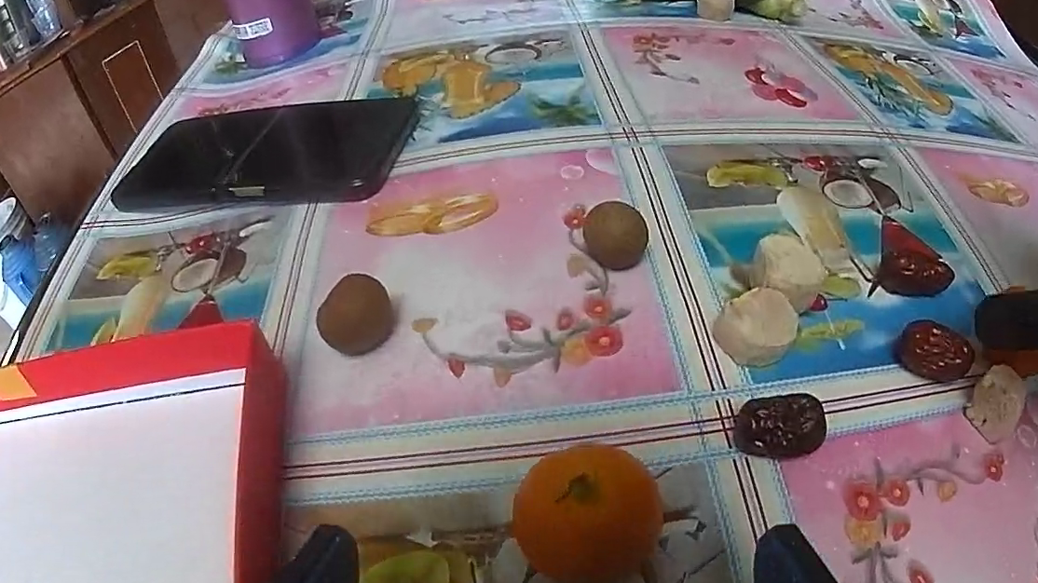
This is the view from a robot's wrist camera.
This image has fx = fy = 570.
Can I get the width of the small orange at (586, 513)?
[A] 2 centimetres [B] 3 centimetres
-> B
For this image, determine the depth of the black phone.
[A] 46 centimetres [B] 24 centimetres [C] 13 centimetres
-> B
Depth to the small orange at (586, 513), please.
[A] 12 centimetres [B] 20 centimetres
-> A
